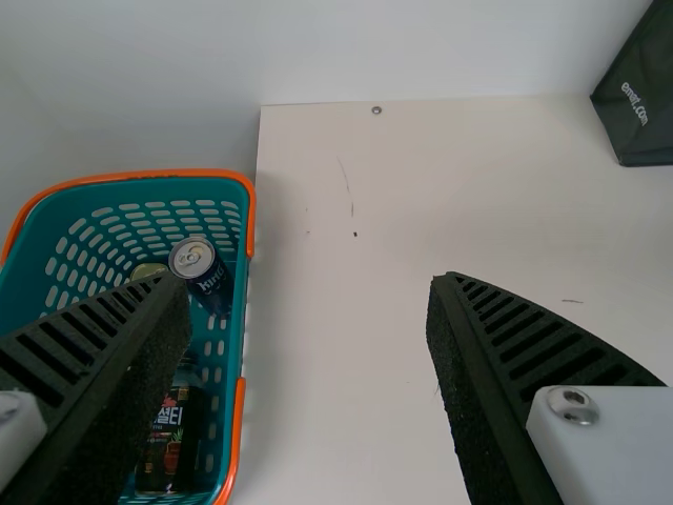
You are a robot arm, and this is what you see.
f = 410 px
Input: Tell me the distance from the viewpoint to point (416, 77). (Unit: inches) A rough figure will do. Reply in plain English.
Output: Looks like 22 inches.
Input: Range to point (286, 91) (inches)? A rough figure will do. Reply in plain English.
Output: Close to 23 inches.
Input: What distance separates point (3, 121) from the camera (inches)? A rough figure will do. Reply in plain English.
Output: Point (3, 121) sits about 21 inches away.
